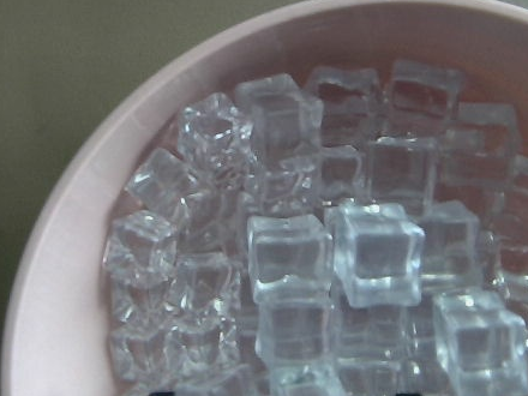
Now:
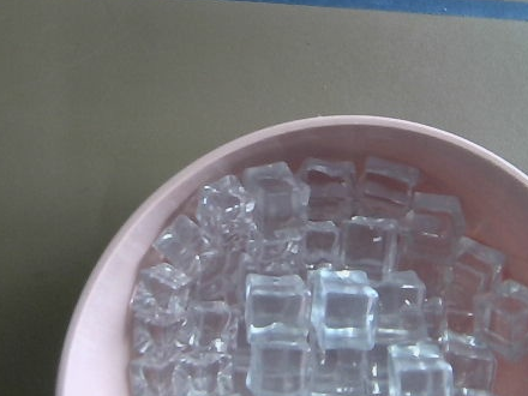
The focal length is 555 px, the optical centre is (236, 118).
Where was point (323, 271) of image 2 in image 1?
[347, 208]
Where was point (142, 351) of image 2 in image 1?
[123, 319]
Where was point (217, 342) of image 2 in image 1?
[216, 303]
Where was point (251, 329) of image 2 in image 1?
[257, 285]
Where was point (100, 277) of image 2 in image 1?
[46, 235]
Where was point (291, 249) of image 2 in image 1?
[301, 182]
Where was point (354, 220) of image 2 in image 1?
[381, 142]
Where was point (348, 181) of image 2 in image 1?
[370, 95]
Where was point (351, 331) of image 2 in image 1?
[388, 281]
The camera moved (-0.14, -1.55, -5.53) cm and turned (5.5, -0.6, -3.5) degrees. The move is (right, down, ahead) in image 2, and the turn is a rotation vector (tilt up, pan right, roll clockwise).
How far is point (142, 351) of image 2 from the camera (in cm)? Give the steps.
In image 1: (123, 319)
Lens distortion: small
Without the rotation = (123, 319) rotated by (-5.5, 0.6, 3.5) degrees = (110, 374)
Parallax in x = 110 − 142 = -32 px
Pixels from centre = 110 − 236 = -126 px
Depth = (focal length × move right − pixels from centre × move ahead) / parallax = (555 × (-0.14) − (-126) × (-5.53)) / (-32) = (-77.7 − 696.78) / (-32) = -774.48 / (-32) = 24.2 cm
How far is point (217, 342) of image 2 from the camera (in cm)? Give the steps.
In image 1: (216, 303)
Lens distortion: small
Without the rotation = (216, 303) rotated by (-5.5, 0.6, 3.5) degrees = (208, 363)
Parallax in y = 363 − 342 = 21 px
Pixels from centre = 363 − 118 = 245 px
Depth = (focal length × move down − pixels from centre × move ahead) / parallax = (555 × (-1.55) − 245 × (-5.53)) / 21 = (-860.25 − (-1354.85)) / 21 = 494.6 / 21 = 23.6 cm
